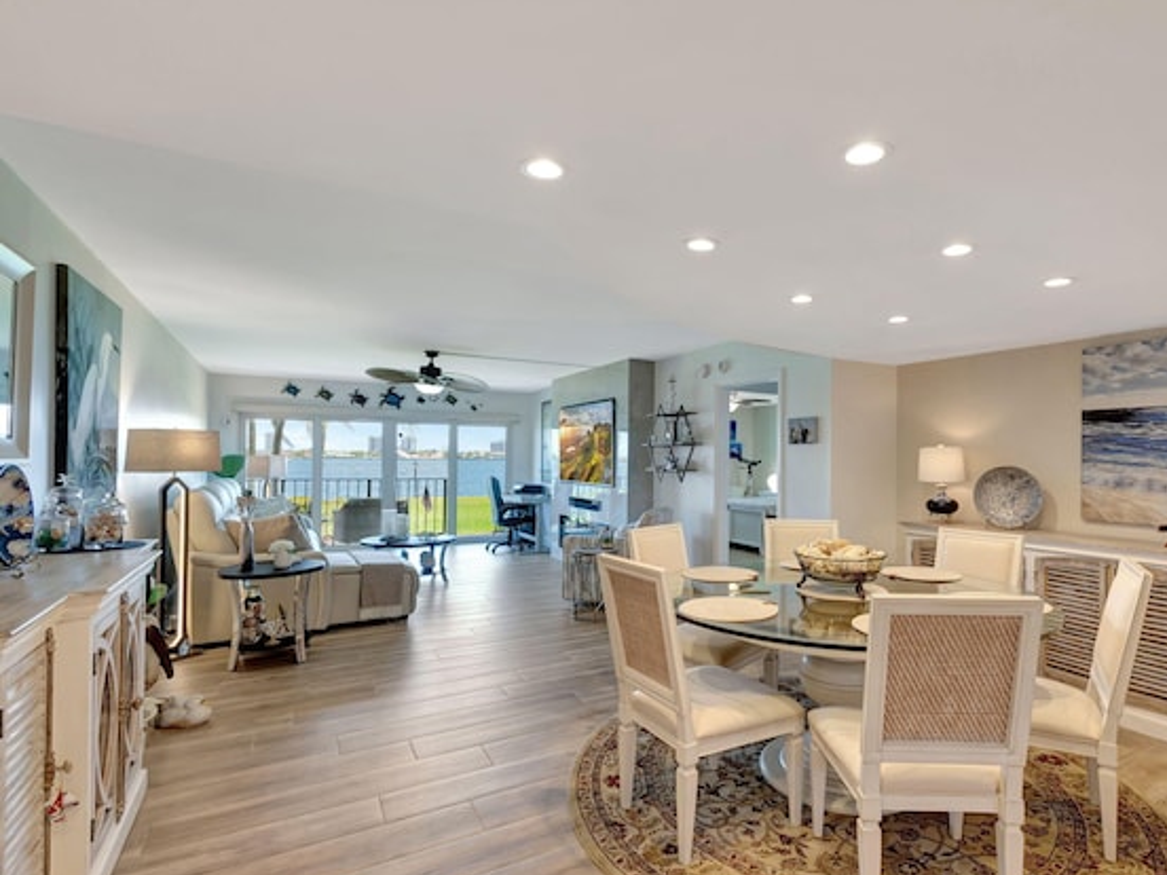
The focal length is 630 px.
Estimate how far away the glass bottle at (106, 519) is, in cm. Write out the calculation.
Edges: (106, 492), (106, 547)
Actual size ≈ 22.8 cm
Size in pixels = 547 − 492 = 55 px
Depth = focal length × actual size ÷ size in pixels = 630 × 22.8 ÷ 55 = 261.2 cm
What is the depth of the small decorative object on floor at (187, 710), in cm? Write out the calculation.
Edges: (157, 711), (212, 711)
Actual size ≈ 27.2 cm
Size in pixels = 212 − 157 = 55 px
Depth = focal length × actual size ÷ size in pixels = 630 × 27.2 ÷ 55 = 311.6 cm
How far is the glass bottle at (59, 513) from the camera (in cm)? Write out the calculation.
Edges: (61, 476), (60, 552)
Actual size ≈ 29.3 cm
Size in pixels = √((61 − 60)² + (552 − 476)²) = 76 px
Depth = focal length × actual size ÷ size in pixels = 630 × 29.3 ÷ 76 = 242.9 cm
